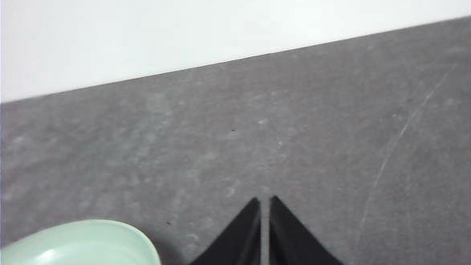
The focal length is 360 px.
sideways move to the green plate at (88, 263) = left: 151 millimeters
the green plate forward separation from fingertips along the approach axis = 145 millimeters
the long pale scratch at (443, 79) left/right of gripper = right
fingertip approach offset of the long pale scratch at (443, 79) = 365 millimeters
